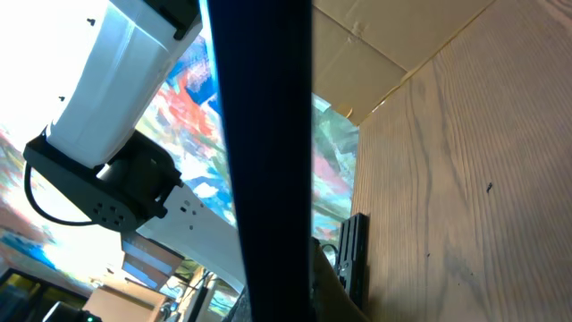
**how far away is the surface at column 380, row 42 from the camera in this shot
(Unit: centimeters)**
roughly 68.2 centimeters

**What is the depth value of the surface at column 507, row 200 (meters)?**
roughly 0.338 meters

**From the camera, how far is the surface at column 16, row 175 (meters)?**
roughly 1.846 meters

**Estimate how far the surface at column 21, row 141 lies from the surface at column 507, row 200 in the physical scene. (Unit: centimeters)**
roughly 199.7 centimeters

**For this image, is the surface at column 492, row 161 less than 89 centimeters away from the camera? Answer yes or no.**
yes

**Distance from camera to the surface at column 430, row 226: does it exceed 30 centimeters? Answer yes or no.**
yes

